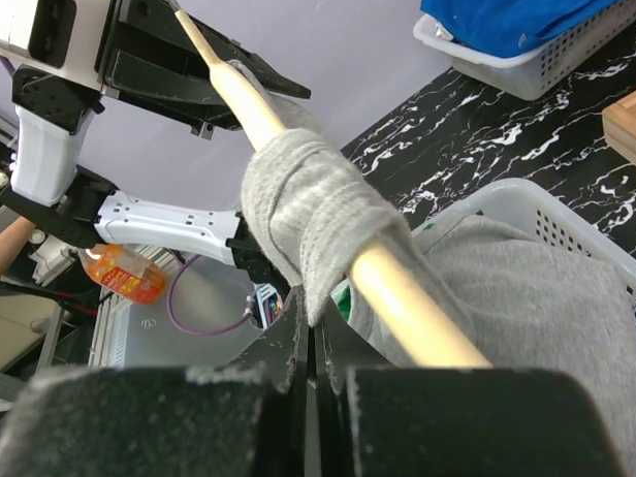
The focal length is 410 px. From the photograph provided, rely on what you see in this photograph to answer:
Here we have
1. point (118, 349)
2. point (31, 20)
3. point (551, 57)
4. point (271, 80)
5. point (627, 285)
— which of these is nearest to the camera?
point (31, 20)

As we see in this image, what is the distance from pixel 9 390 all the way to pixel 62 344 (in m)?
1.044

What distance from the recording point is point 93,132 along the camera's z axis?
72.3cm

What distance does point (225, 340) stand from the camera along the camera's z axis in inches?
26.24

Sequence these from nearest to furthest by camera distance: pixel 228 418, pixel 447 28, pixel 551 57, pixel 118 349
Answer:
pixel 228 418, pixel 551 57, pixel 447 28, pixel 118 349

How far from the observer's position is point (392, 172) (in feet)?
2.193

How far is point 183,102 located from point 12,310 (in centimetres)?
309.5

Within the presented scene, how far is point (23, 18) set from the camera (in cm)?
21.0

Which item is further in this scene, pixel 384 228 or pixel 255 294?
pixel 255 294

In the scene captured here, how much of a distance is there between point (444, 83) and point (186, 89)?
58.6 cm

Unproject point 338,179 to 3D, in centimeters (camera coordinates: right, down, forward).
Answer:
(0.5, -1.6, 10.7)

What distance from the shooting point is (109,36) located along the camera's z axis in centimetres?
24.7

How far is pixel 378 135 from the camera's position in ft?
2.454

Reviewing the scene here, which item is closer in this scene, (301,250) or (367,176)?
(301,250)

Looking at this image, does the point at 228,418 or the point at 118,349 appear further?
the point at 118,349

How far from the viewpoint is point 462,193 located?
0.563 m

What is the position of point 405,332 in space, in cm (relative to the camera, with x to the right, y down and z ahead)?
(1.9, 2.0, 8.7)

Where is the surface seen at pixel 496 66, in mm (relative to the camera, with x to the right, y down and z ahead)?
(230, -222, 520)

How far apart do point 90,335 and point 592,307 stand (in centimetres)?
306.4

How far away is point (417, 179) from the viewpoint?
0.628m

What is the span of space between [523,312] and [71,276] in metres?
1.611

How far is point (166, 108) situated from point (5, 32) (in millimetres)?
97

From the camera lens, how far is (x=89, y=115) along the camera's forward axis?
1.306 feet
